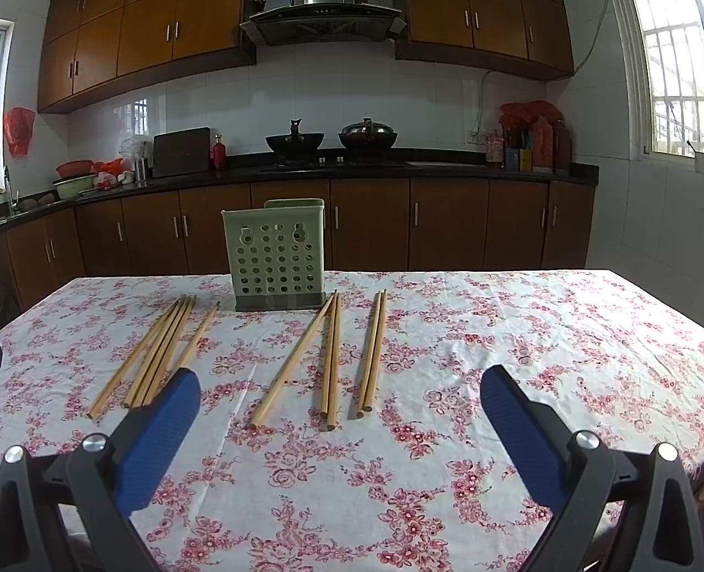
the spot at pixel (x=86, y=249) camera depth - 1.5 m.
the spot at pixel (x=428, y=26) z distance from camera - 1.4 m.
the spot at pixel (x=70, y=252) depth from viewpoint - 1.4 m.
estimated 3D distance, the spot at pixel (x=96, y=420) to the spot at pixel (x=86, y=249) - 1.9 m.
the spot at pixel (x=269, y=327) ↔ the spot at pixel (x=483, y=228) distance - 1.5 m.
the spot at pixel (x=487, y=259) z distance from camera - 1.7 m.
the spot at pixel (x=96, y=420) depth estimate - 0.2 m.
